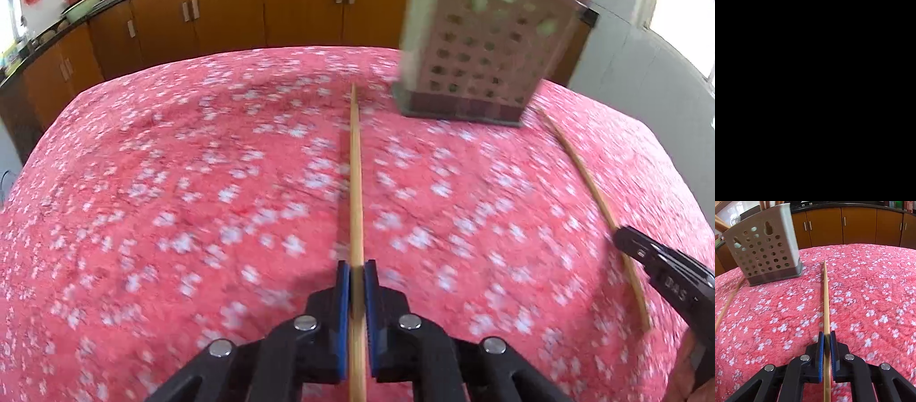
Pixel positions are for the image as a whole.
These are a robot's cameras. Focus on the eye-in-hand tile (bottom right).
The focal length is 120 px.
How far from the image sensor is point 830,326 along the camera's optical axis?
5.43 inches

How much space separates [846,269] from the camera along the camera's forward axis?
0.708 ft

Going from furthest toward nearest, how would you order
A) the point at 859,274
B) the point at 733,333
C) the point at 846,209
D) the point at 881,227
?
1. the point at 881,227
2. the point at 846,209
3. the point at 859,274
4. the point at 733,333

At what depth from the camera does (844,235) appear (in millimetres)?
1166

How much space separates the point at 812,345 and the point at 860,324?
0.07 m

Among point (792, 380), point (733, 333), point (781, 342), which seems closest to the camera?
point (792, 380)

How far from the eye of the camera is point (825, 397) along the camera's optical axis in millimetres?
81

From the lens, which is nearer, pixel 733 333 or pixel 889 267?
pixel 733 333

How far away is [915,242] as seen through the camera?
1016 mm

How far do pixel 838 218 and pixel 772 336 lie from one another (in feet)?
4.37

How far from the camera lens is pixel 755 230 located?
14.7 cm

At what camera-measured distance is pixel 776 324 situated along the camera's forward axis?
0.504 ft

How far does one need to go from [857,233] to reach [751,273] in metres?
1.32

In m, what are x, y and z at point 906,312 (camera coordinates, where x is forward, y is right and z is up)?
(0.126, 0.127, -0.014)

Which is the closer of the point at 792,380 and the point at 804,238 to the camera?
the point at 792,380

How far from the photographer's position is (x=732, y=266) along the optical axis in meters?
1.46

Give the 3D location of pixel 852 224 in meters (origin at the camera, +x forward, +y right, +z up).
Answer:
(1.058, 0.392, 0.878)

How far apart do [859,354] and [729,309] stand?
253 millimetres

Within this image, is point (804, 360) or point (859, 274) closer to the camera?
point (804, 360)

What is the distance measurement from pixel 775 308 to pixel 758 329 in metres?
0.04

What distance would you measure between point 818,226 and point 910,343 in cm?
135.3

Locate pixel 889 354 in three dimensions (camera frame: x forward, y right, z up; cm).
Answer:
(9.7, 8.0, -5.8)

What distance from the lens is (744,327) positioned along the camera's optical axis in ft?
0.52
